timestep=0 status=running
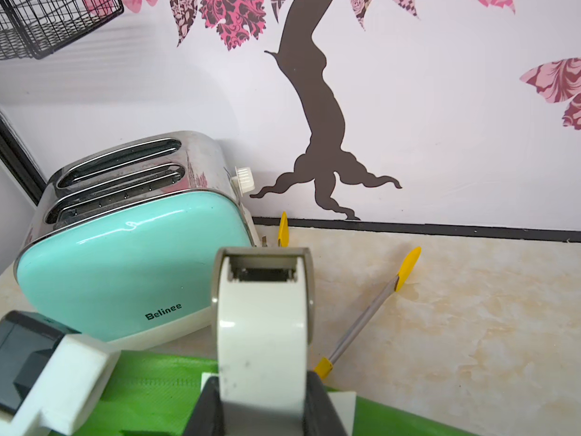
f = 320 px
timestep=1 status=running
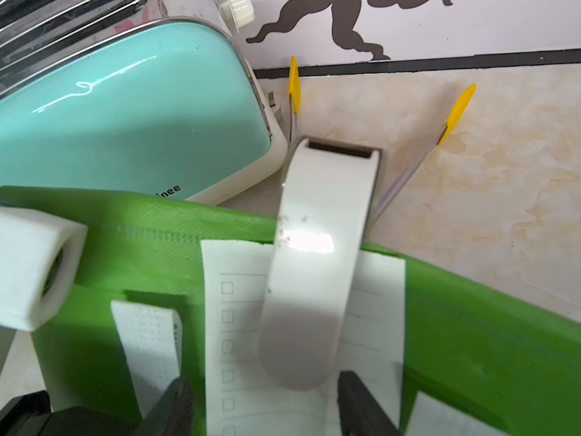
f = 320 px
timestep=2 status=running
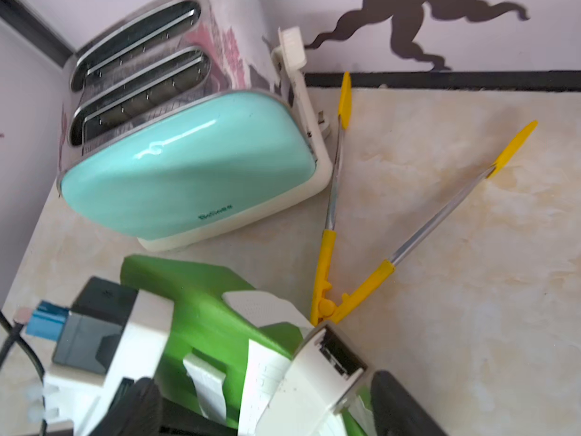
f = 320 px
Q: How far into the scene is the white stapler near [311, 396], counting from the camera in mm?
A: about 136 millimetres
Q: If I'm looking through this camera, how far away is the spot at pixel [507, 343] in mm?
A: about 320 millimetres
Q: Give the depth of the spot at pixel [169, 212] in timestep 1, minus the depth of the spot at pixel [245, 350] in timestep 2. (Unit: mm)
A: -46 millimetres
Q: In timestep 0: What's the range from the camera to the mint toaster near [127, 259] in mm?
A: about 321 millimetres
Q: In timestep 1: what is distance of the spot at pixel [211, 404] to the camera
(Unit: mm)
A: about 128 millimetres
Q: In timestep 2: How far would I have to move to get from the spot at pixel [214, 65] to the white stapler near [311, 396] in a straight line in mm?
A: about 231 millimetres
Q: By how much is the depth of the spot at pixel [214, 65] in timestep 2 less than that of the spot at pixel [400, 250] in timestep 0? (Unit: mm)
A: 248 millimetres
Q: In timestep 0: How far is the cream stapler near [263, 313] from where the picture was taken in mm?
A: about 81 millimetres
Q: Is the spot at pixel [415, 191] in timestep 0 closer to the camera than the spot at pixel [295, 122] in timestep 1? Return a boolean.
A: false
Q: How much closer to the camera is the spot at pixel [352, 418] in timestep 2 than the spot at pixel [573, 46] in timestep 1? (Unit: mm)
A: 274 millimetres
